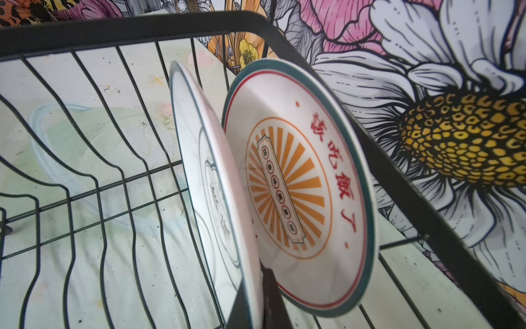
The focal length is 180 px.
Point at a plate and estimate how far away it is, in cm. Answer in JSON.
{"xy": [300, 159], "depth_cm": 12.3}
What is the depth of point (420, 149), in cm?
18.9
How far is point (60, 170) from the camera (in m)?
0.233
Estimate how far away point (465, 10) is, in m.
0.126
